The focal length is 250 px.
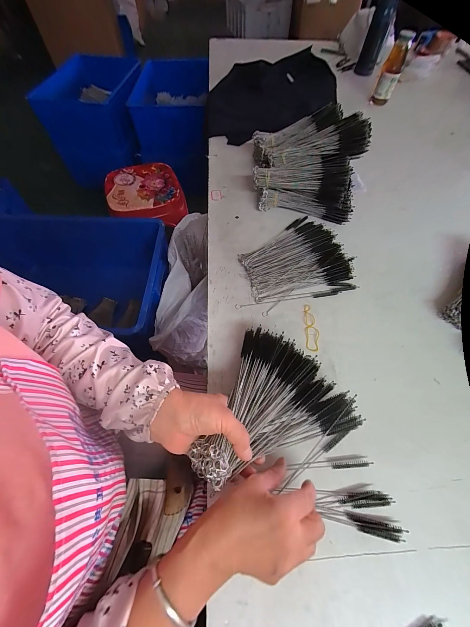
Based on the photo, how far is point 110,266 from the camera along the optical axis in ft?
3.089

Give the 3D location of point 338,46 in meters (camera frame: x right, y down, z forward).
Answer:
(0.421, -1.089, 1.021)

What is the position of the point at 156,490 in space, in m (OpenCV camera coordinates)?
(-0.101, 0.228, 0.323)

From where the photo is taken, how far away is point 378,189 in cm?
64.3

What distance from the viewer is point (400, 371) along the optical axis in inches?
15.76

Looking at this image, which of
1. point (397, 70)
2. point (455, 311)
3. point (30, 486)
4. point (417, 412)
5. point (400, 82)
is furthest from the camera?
point (400, 82)

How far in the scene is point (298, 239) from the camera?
1.679ft

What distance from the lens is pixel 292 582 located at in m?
0.278

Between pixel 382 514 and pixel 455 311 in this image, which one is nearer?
pixel 382 514

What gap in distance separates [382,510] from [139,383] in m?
0.333

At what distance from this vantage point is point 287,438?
0.305 m

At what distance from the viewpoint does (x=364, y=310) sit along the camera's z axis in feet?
1.491

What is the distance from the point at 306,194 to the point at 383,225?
190 mm

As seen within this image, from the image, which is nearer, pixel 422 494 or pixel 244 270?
pixel 422 494

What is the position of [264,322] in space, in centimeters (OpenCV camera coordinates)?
(5.2, 1.6, 44.3)

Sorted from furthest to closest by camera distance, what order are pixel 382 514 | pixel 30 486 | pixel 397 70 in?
pixel 397 70 > pixel 382 514 > pixel 30 486

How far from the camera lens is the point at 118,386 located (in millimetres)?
263

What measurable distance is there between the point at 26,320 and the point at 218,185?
523mm

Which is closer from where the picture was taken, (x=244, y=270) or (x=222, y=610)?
(x=222, y=610)

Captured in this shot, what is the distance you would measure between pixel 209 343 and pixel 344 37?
4.498 ft

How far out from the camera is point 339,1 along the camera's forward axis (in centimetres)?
165.1

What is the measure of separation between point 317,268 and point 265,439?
32.2cm

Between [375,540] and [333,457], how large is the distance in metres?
0.091
